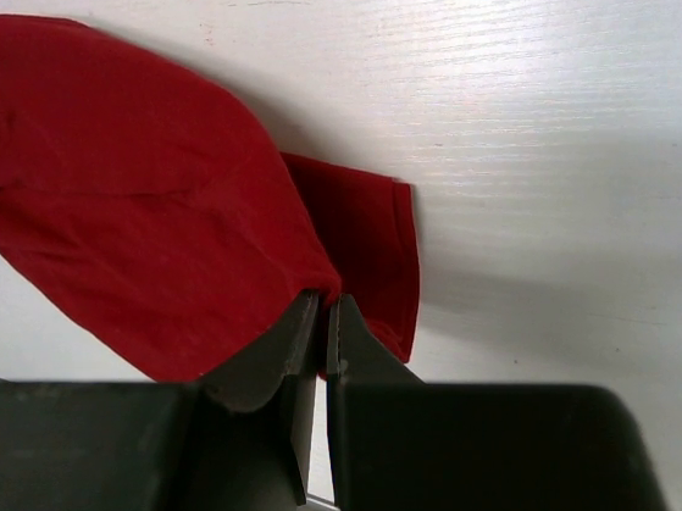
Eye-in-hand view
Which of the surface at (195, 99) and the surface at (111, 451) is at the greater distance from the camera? surface at (195, 99)
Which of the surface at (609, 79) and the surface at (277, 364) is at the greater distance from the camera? surface at (609, 79)
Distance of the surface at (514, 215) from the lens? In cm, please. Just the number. 19.0
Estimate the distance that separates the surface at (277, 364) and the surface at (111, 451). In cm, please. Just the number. 5.8
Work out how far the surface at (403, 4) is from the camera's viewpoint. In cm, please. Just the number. 17.8
